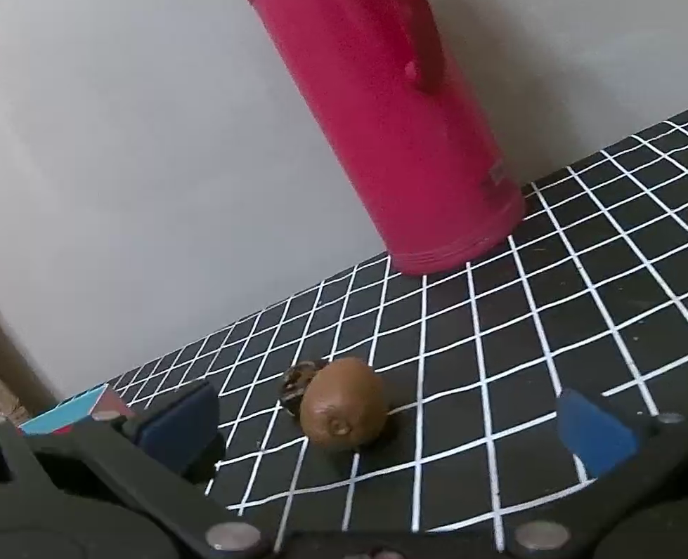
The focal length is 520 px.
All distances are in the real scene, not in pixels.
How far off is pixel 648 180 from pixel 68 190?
0.645 metres

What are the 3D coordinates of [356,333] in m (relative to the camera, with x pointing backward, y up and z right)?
(-0.416, -0.043, 0.010)

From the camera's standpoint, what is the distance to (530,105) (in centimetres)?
47.1

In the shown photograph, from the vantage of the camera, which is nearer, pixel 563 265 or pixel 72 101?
pixel 563 265

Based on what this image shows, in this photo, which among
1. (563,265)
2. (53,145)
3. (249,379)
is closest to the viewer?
(563,265)

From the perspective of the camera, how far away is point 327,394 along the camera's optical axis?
0.904 feet

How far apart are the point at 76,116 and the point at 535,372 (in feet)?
1.887

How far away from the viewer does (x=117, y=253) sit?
62.6 cm

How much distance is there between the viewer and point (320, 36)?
0.365 m

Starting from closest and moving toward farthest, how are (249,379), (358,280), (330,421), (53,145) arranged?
(330,421) < (249,379) < (358,280) < (53,145)

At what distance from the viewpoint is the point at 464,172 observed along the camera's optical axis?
396mm

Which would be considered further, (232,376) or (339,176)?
(339,176)

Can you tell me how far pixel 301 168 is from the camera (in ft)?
1.769

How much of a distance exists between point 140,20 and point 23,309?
1.562 feet

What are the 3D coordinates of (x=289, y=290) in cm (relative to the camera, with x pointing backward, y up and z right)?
(-60.1, -1.3, -6.3)

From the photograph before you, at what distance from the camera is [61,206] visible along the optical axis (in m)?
0.613

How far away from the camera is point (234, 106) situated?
1.713 feet

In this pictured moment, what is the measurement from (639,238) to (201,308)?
502 mm

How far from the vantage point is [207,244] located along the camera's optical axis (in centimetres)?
59.6

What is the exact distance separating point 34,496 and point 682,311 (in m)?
0.277

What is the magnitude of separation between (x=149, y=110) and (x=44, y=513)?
559 mm

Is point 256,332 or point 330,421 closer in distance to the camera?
point 330,421

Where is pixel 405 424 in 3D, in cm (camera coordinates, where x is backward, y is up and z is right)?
(-28.7, -8.2, 3.4)
